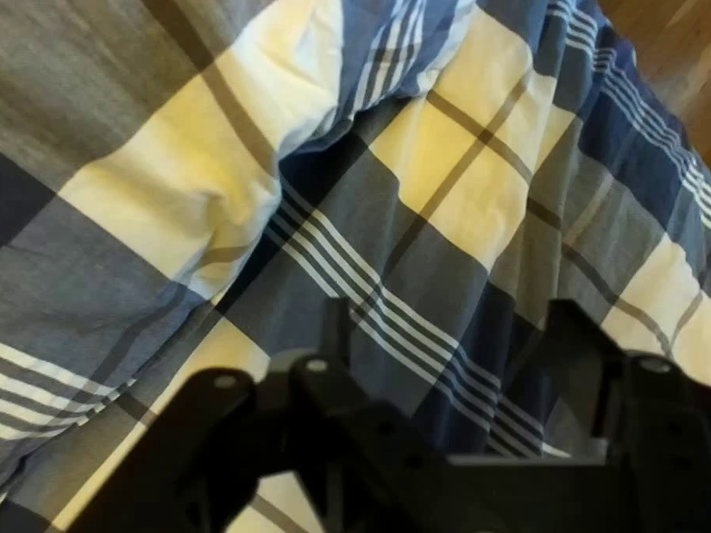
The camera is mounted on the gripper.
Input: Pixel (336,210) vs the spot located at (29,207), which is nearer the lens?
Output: spot located at (29,207)
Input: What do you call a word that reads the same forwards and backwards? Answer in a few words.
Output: A palindrome
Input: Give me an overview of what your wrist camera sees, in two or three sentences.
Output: Most of the view is rumpled plaid fabric in navy, grey and cream, with groups of white stripes. A puffy section of matching fabric lies on the left, and a bit of brown wooden surface shows in the top right corner. Parts of my gripper are along the bottom edge.
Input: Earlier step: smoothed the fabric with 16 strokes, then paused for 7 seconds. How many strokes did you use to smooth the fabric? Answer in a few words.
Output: 16 strokes
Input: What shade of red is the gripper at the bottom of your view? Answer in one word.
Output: Black
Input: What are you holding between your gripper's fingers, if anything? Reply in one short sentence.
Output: I'm not holding anything between my fingers.
